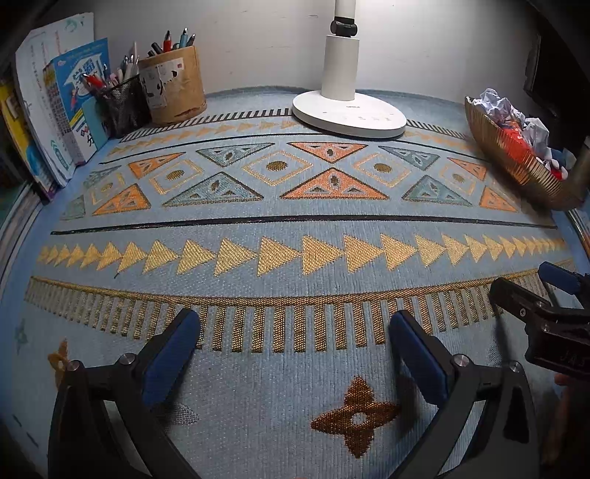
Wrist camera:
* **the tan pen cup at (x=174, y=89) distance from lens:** 23.2 cm
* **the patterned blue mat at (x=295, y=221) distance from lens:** 15.5 cm
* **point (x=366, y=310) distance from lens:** 11.7 cm
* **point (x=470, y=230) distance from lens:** 15.2 cm
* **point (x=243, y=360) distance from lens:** 10.1 cm
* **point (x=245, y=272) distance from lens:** 13.1 cm
